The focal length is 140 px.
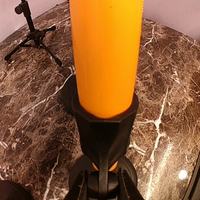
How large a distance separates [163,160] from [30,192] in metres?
0.246

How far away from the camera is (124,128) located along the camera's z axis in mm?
76

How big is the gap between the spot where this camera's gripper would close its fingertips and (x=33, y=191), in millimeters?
192

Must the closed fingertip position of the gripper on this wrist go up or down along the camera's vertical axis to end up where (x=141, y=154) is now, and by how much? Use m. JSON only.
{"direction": "down", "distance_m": 0.043}

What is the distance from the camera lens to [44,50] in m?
0.382

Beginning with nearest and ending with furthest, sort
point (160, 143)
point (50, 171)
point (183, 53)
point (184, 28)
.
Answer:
point (50, 171)
point (160, 143)
point (183, 53)
point (184, 28)

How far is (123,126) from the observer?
74 mm

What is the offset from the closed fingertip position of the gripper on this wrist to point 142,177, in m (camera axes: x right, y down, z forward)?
(0.070, 0.078, 0.122)

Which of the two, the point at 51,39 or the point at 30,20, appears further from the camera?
the point at 51,39

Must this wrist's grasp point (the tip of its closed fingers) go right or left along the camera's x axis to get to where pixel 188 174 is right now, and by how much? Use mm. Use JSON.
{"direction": "right", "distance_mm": 164}

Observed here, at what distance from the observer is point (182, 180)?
0.204 metres

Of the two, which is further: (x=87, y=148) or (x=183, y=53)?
(x=183, y=53)

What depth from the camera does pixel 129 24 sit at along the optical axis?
1.90 inches

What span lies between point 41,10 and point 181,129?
719 mm

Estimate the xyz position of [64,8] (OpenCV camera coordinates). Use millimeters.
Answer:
(-162, -422, 551)

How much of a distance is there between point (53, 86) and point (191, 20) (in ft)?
1.913

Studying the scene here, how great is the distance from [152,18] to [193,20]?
0.188 metres

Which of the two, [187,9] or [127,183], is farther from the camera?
[187,9]

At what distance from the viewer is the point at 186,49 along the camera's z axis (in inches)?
15.58

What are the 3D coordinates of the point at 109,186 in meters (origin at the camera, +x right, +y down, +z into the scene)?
(0.006, 0.049, 0.071)

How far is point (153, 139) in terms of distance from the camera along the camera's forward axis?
0.249 meters

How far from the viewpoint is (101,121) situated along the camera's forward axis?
0.228 ft

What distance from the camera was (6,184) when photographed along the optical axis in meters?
0.187

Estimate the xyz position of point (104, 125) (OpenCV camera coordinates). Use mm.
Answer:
(2, 13, 70)

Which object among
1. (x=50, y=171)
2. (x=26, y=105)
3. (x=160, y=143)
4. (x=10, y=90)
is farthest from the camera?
(x=10, y=90)

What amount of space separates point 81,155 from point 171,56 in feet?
1.175

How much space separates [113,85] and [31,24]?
362 millimetres
